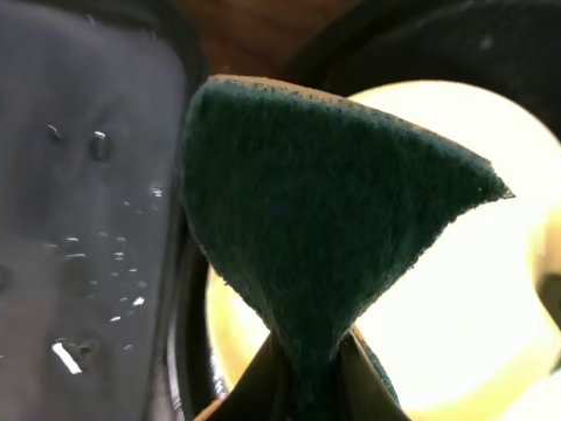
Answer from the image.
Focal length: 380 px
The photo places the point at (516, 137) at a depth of 0.167 m.
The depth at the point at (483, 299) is 0.195 m.
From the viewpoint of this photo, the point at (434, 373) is 0.202 m away.
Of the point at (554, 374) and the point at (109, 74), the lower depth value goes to the point at (109, 74).
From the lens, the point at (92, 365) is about 0.184 m away.
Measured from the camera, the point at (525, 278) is 0.191 m away.
